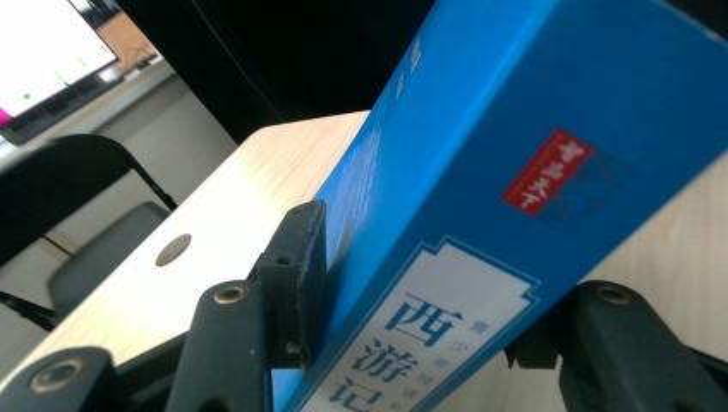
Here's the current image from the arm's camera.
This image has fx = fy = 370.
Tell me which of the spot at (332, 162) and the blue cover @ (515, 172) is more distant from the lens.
the spot at (332, 162)
